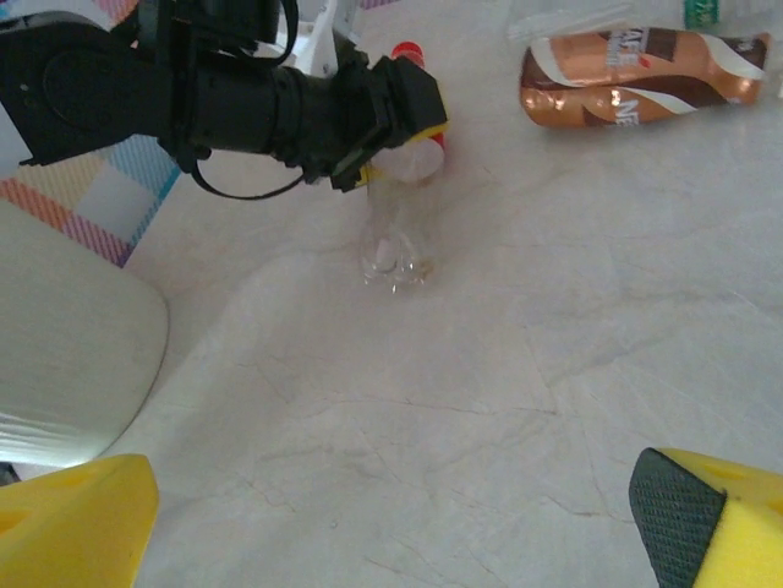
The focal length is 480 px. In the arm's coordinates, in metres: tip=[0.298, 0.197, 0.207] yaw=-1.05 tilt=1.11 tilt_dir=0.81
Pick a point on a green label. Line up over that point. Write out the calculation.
Green label: at (705, 18)
Spot straight below the gripper: (592, 554)
Offset right in the picture ~ 0.144 m
Offset up in the picture ~ 0.298 m
Picture right, in the arm's axes = (cos(yaw), sin(yaw)) = (cos(-1.05), sin(-1.05)) = (0.498, -0.867)
Picture up, in the arm's axes = (-sin(yaw), cos(yaw)) = (0.867, 0.498)
Move = offset right * picture right + offset up * picture up = 0.144 * (0.498, -0.867) + 0.298 * (0.867, 0.498) = (0.330, 0.024) m
New position = tip + move = (0.298, 0.197) + (0.330, 0.024) = (0.628, 0.221) m
Distance to move = sqrt(0.330**2 + 0.024**2) = 0.331 m
Lined up before the move (within 0.02 m)? 0.331 >= 0.02, so no
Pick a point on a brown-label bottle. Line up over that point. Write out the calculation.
Brown-label bottle: at (631, 76)
Spot straight below the gripper: (592, 554)
Offset right in the picture ~ 0.090 m
Offset up in the picture ~ 0.247 m
Picture right, in the arm's axes = (cos(yaw), sin(yaw)) = (cos(-1.05), sin(-1.05)) = (0.498, -0.867)
Picture up, in the arm's axes = (-sin(yaw), cos(yaw)) = (0.867, 0.498)
Move = offset right * picture right + offset up * picture up = 0.090 * (0.498, -0.867) + 0.247 * (0.867, 0.498) = (0.259, 0.045) m
New position = tip + move = (0.298, 0.197) + (0.259, 0.045) = (0.557, 0.242) m
Distance to move = sqrt(0.259**2 + 0.045**2) = 0.263 m
Lined up before the move (within 0.02 m)? 0.263 >= 0.02, so no
